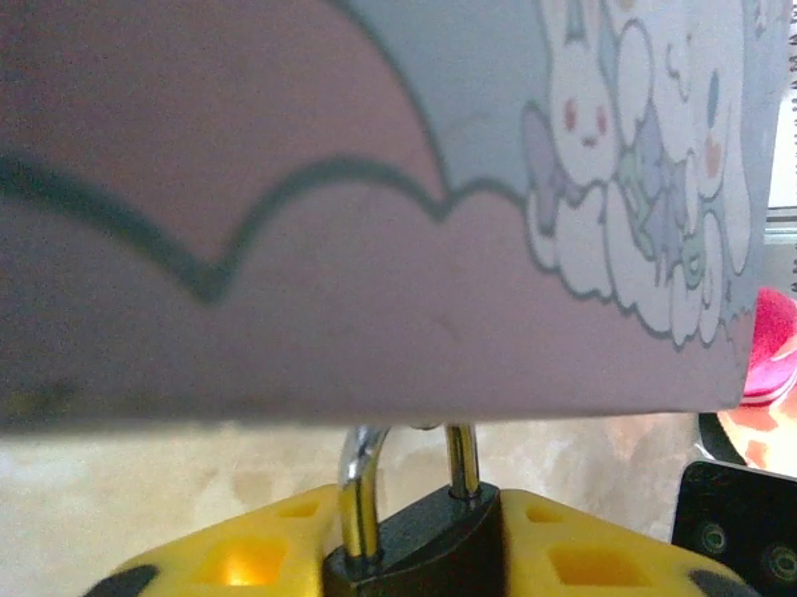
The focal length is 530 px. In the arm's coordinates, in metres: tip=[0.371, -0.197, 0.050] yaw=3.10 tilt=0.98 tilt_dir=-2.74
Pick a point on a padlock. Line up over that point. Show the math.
Padlock: pixel (421, 575)
Spot straight below the gripper: (291, 469)
Gap right in the picture ≈ -0.020 m, ignoring height (the point only appears right of the landing spot because of the viewpoint)
Gap up in the picture ≈ 0.003 m
Picture right, in the arm's axes = (cos(yaw), sin(yaw)) = (cos(3.10), sin(3.10)) = (-0.999, 0.042)
Picture up, in the arm's axes = (-sin(yaw), cos(yaw)) = (-0.042, -0.999)
Move = gap right × picture right + gap up × picture up = -0.020 × (-0.999, 0.042) + 0.003 × (-0.042, -0.999) = (0.020, -0.004) m
Target = tip + move = (0.371, -0.197) + (0.020, -0.004) = (0.391, -0.201) m
Length of the move = √(0.020² + (-0.004)²) = 0.02040 m
Lined up before moving (within 0.02 m)? 0.02040 ≥ 0.02, so no
